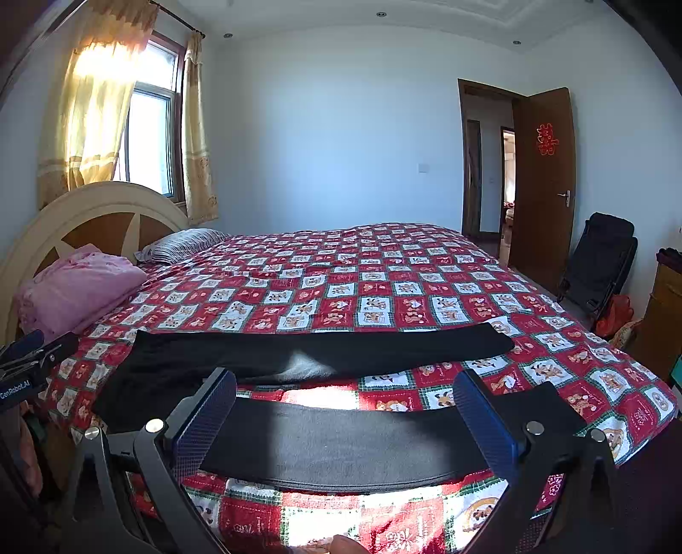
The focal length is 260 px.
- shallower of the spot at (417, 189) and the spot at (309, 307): The spot at (309, 307).
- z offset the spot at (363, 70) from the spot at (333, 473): 1602 mm.
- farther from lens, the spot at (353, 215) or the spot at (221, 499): The spot at (353, 215).
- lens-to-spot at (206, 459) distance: 273 mm.
